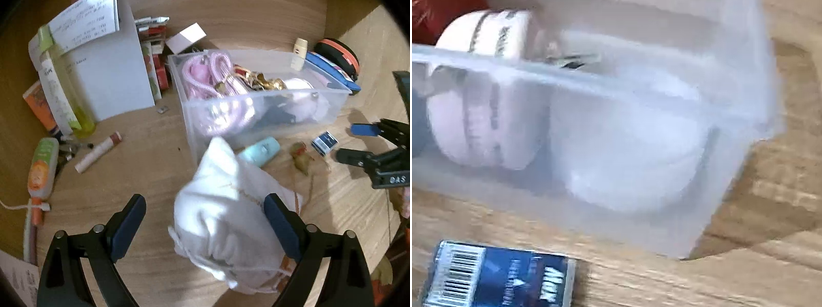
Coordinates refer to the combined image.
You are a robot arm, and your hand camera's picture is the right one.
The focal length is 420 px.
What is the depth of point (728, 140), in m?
0.10
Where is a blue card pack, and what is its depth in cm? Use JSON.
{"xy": [501, 284], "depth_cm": 14.1}
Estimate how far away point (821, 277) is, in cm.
15.1
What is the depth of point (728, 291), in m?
0.15
